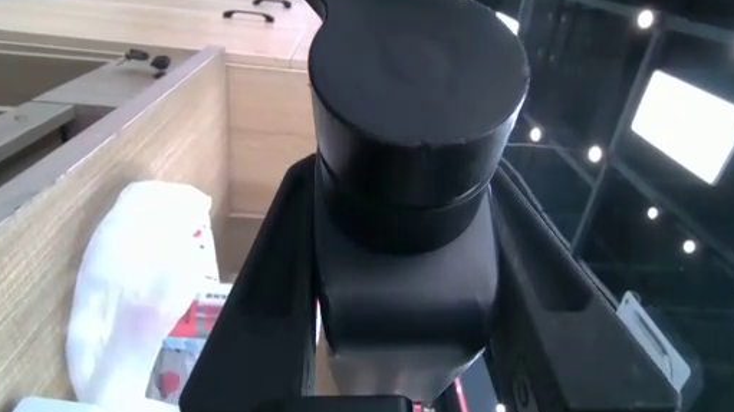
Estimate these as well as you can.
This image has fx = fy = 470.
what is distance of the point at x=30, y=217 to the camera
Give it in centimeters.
About 29.8 cm
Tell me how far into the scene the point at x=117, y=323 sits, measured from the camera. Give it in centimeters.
About 34.8 cm
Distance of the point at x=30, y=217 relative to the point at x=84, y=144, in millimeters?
About 103 mm
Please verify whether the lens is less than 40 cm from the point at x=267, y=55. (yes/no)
No
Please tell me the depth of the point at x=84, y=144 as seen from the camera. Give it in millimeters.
About 381 mm
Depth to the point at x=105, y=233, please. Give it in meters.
About 0.367 m
